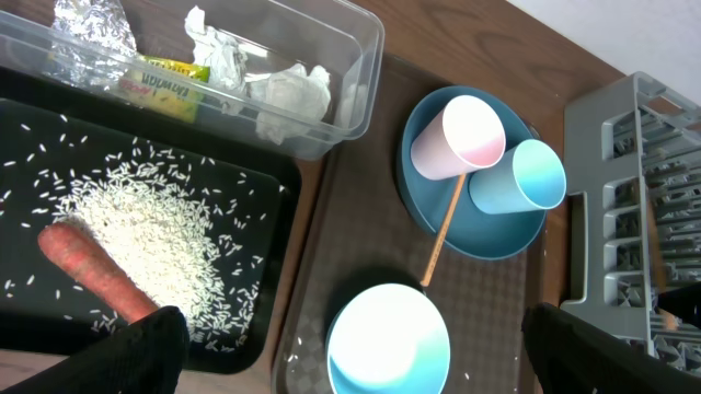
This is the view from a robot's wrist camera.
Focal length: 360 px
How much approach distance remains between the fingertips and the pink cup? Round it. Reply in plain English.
The axial distance from the jaws to the pink cup is 27 cm.

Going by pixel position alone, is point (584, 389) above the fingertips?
No.

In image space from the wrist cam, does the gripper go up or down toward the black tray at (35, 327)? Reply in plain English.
In this camera frame, the fingers aim at the black tray at (35, 327) once they move down.

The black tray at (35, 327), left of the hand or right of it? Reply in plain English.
To grasp the black tray at (35, 327), the jaws have to slide left.

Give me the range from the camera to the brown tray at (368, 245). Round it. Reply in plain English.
The brown tray at (368, 245) has a depth from the camera of 38 cm.

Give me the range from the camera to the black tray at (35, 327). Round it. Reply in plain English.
Relative to the camera, the black tray at (35, 327) sits at a depth of 26 cm.

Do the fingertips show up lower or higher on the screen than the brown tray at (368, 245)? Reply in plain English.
The fingertips are lower in the photo.

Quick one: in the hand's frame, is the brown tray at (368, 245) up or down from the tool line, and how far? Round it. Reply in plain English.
In the gripper's own frame, the vertical correction needed to align with the brown tray at (368, 245) is 14 cm down.

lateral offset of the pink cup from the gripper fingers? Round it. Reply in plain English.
Laterally, the pink cup lies away from the gripper tips by 11 cm to the right.

